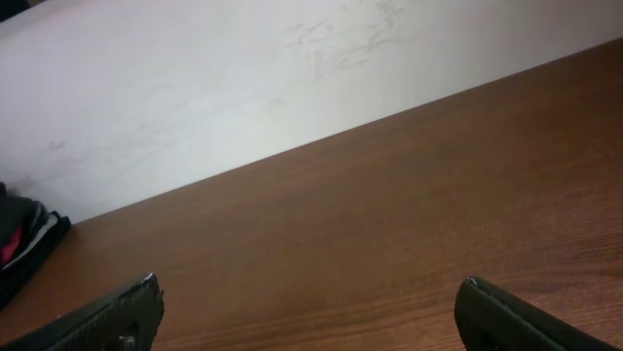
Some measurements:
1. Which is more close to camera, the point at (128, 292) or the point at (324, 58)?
point at (128, 292)
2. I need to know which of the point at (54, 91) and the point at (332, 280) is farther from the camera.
point at (54, 91)
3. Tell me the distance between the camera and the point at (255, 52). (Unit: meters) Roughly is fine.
0.55
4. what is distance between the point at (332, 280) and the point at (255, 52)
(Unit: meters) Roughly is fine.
0.41
